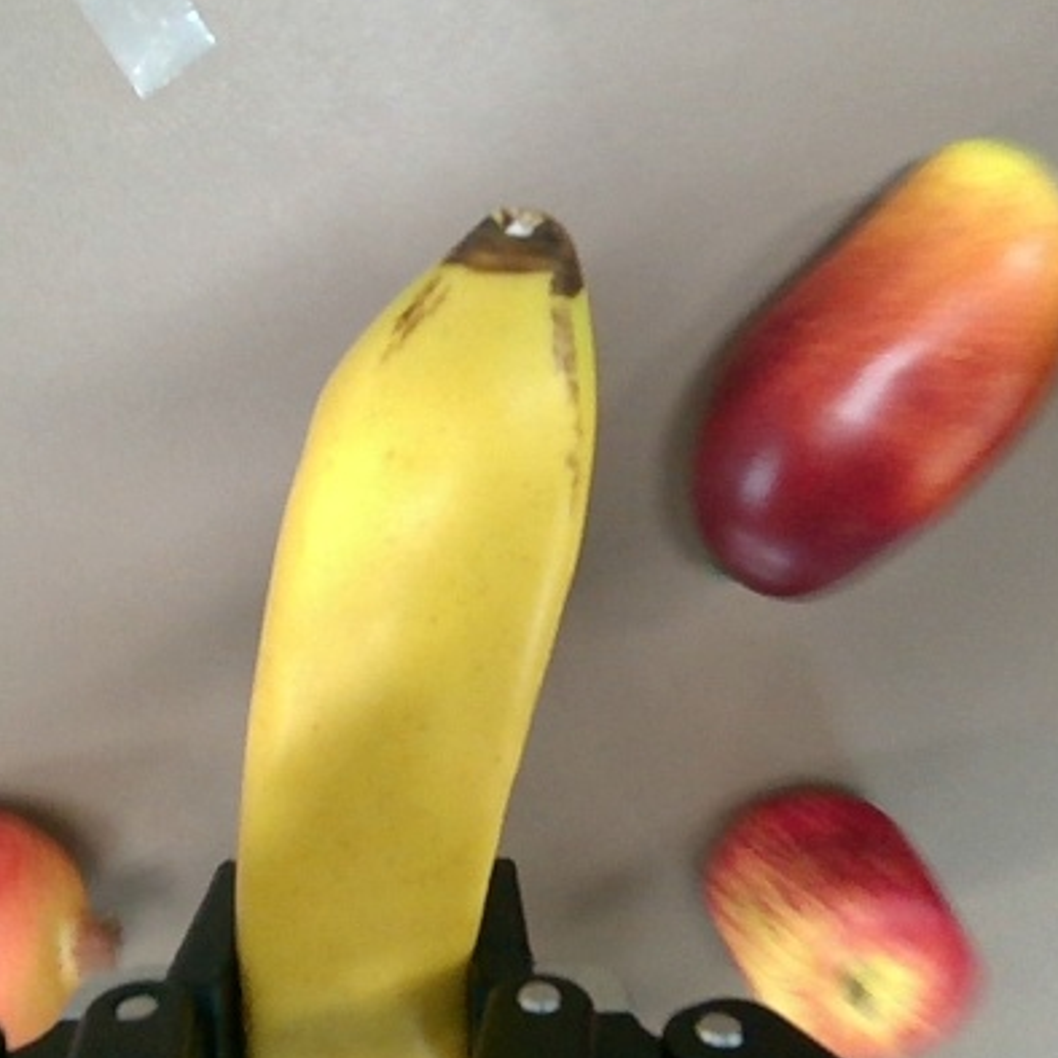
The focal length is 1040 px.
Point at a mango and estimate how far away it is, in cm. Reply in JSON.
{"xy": [898, 369], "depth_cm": 23.4}
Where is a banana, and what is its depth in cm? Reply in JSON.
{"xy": [401, 678], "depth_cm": 12.2}
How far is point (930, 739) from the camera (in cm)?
33.3
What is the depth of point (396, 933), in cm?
12.7
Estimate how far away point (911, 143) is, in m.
0.270
